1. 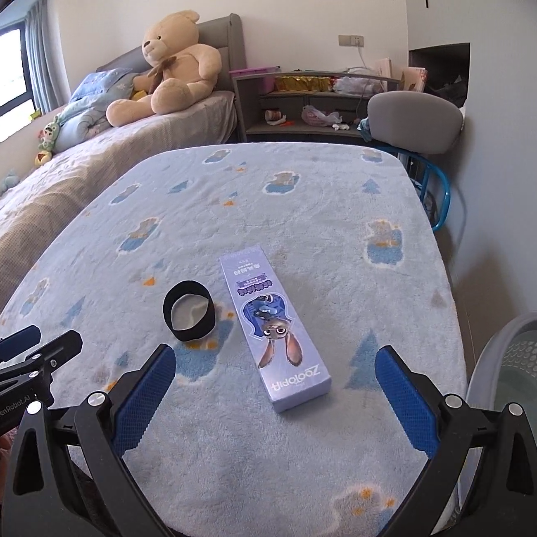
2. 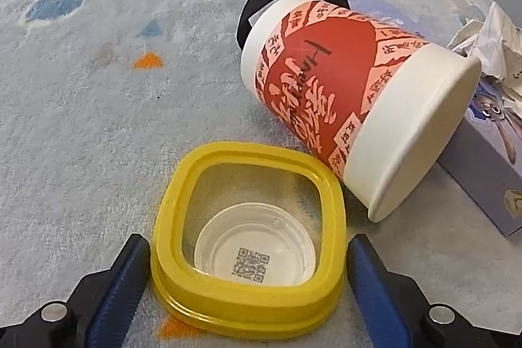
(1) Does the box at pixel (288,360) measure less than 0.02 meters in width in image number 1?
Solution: no
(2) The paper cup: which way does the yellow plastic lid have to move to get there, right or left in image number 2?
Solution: right
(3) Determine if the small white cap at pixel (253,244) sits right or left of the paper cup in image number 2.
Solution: left
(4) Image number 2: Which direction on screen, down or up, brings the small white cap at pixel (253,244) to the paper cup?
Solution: up
